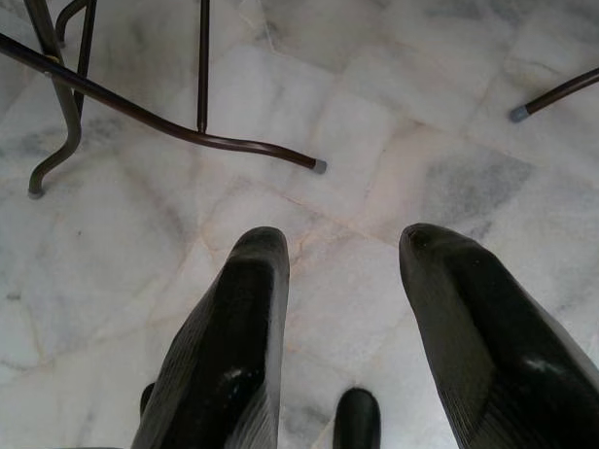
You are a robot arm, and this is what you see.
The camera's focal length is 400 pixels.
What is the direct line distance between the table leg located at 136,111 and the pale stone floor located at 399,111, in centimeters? Roughly 49.4cm.
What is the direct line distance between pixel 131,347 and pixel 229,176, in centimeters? Roughly 37.6cm.
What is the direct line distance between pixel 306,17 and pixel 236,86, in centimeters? Roughly 23.5cm.
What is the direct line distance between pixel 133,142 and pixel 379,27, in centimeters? Roughly 60.8cm.
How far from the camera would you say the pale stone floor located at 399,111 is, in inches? The camera is 31.4in from the pale stone floor located at 399,111.
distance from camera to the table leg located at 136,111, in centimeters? About 62.5cm from the camera.
